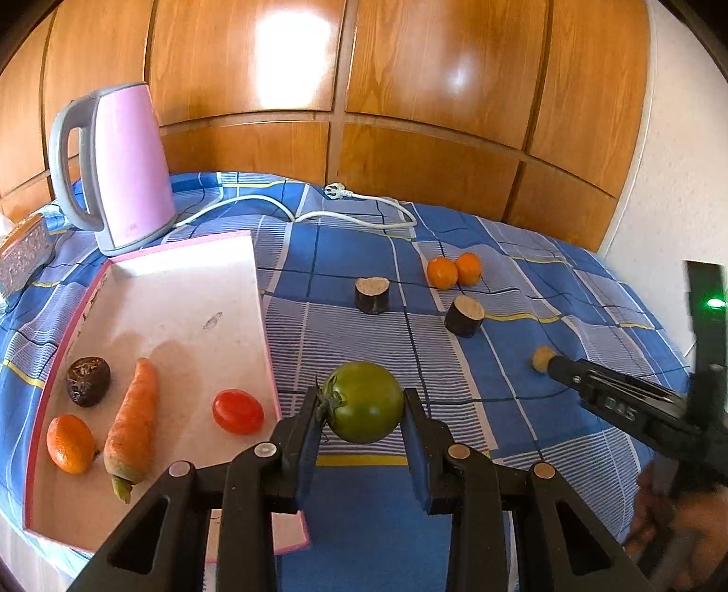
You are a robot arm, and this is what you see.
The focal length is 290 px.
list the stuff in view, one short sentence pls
There's a pink kettle, a white cable, a pink-rimmed tray, a carrot, tomatoes, small orange fruits, dark cut chunks and a second gripper on a blue checked cloth.
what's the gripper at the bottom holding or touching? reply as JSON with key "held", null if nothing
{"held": "green tomato"}
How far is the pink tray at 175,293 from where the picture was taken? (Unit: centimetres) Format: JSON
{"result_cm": 24.4}
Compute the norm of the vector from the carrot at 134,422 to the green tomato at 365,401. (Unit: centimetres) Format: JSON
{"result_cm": 13.7}
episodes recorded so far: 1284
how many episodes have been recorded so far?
1284 episodes
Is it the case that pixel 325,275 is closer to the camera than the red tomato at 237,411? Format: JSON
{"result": false}
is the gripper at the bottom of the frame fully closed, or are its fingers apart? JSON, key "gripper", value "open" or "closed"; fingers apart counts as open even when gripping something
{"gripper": "open"}
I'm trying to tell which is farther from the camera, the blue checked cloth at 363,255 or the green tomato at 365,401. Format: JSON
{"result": "blue checked cloth"}
